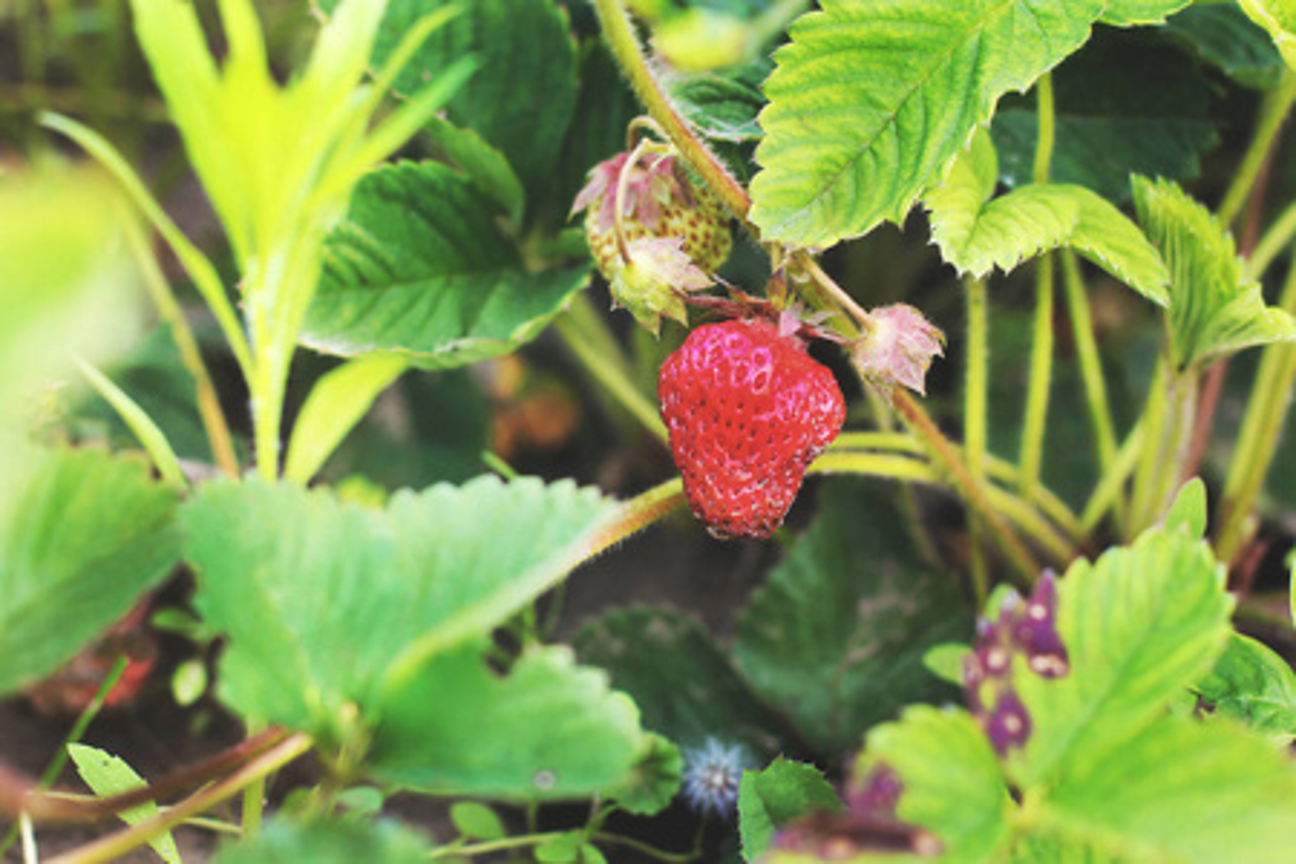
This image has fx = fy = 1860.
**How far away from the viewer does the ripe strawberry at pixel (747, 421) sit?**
approx. 255 mm

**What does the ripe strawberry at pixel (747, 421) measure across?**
approx. 24 mm

